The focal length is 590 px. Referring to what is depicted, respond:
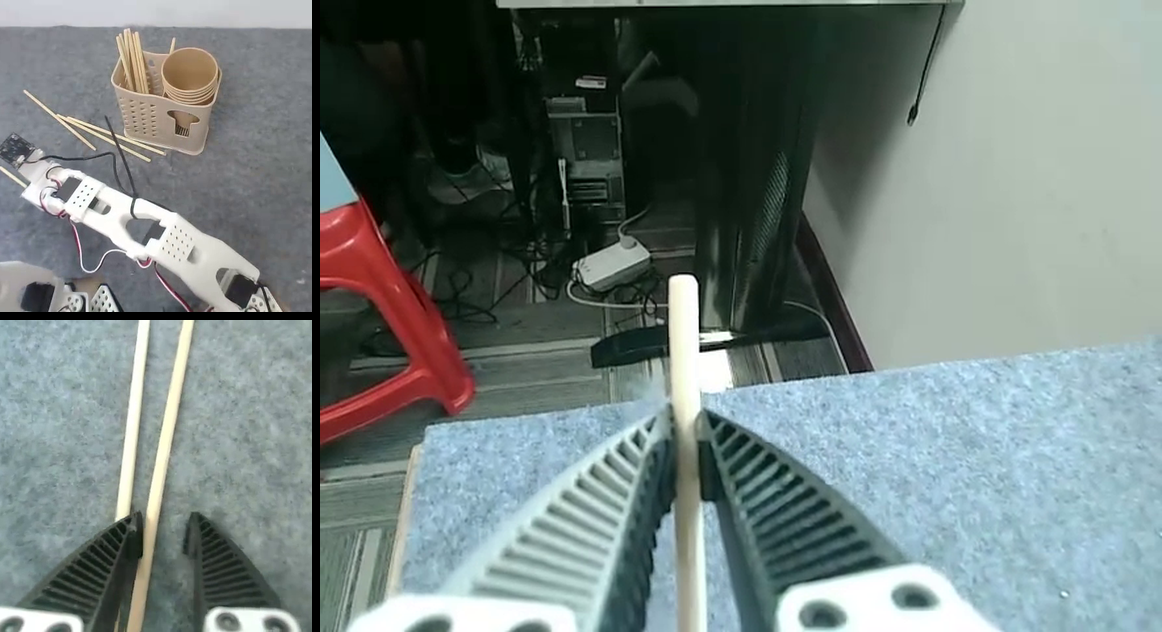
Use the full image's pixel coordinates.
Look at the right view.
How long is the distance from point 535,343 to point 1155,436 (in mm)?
1064

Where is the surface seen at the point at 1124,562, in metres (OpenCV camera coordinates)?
(0.182, 0.114, 0.280)

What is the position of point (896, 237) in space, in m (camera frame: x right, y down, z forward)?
(0.273, -0.144, 1.041)

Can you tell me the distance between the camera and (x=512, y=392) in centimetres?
110.2

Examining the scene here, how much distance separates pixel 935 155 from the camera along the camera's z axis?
2.964 feet

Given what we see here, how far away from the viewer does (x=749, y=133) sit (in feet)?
2.934

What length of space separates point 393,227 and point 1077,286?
131.2cm

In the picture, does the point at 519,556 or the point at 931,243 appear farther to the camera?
the point at 931,243

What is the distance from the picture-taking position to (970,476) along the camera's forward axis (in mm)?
299

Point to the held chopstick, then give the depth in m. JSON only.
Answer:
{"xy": [682, 344], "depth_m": 0.128}

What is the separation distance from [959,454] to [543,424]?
0.210 meters

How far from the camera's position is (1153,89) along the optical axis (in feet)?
1.841

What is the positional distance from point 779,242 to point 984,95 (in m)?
0.392

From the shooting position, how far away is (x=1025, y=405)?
0.329 meters

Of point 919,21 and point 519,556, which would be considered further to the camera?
point 919,21

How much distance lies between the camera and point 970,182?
832 millimetres

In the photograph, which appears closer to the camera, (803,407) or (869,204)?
(803,407)

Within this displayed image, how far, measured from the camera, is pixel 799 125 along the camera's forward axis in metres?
0.873
